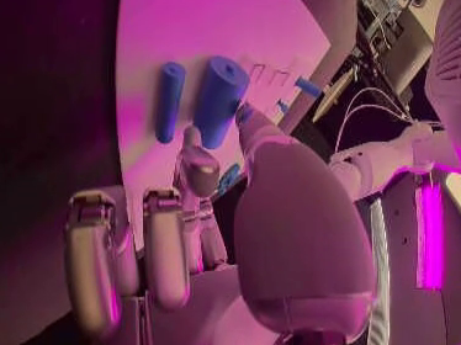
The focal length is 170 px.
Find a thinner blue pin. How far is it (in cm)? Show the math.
Position in the image: (169, 100)
Edge pixels: (164, 143), (173, 61)
Span in the image = √((173 − 164)² + (143 − 61)²) = 82 px
Physical span ≈ 5.0 cm
Depth = focal length × physical span ÷ span in the image = 170 × 5.0 ÷ 82 = 10.4 cm
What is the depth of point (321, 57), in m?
0.30
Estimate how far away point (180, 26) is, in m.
0.08
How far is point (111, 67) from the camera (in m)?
0.07
